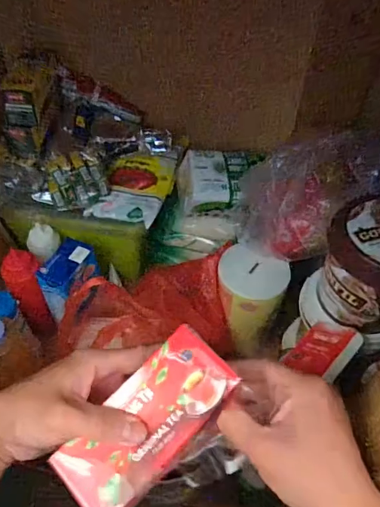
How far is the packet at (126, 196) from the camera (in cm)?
74.7
